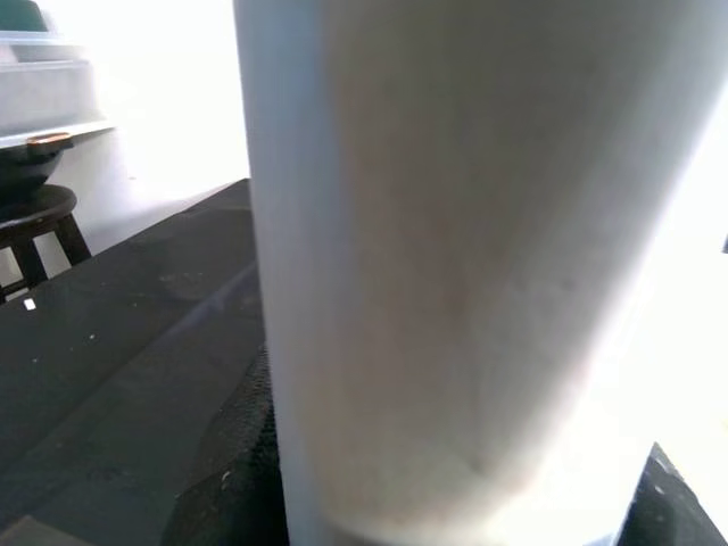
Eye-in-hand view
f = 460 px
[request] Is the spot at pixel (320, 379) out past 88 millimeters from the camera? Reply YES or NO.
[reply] NO
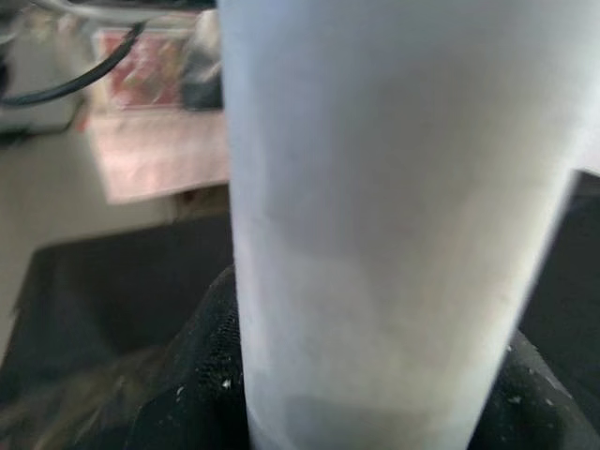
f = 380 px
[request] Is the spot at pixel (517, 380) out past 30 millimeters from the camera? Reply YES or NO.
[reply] YES
